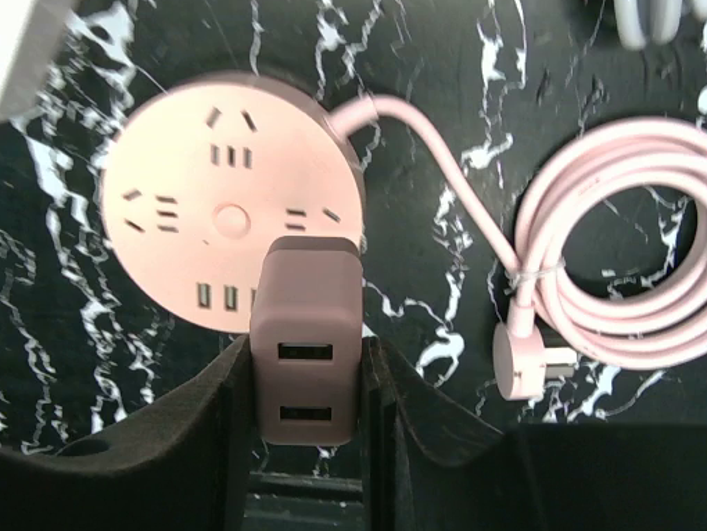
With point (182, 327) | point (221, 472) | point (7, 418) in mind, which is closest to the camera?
point (221, 472)

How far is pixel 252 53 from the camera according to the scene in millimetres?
223

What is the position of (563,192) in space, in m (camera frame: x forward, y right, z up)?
(0.232, 0.088, 0.031)

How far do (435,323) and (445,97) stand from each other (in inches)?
4.29

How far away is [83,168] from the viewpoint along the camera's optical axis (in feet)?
0.80

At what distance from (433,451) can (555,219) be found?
0.599ft

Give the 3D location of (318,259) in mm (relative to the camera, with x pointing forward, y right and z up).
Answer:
(139, -9, 1)

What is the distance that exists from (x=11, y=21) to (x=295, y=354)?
16.6 cm

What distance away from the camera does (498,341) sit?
268 mm

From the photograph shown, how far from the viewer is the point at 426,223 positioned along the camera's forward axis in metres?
0.25

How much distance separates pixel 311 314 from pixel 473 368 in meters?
0.18

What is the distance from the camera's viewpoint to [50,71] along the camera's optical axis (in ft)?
0.75

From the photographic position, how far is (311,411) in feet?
0.43

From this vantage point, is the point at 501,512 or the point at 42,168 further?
the point at 42,168

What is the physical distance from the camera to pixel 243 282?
0.23m

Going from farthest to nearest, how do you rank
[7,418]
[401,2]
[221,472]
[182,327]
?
[7,418]
[182,327]
[401,2]
[221,472]

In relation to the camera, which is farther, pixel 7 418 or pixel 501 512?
pixel 7 418

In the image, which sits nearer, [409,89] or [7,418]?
[409,89]

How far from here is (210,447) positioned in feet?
0.29

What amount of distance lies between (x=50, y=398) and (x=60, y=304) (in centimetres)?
6.6

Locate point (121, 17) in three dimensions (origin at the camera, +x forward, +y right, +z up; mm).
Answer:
(218, -93, 100)

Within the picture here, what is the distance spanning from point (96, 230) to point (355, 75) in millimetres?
142

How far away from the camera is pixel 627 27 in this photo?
192 mm
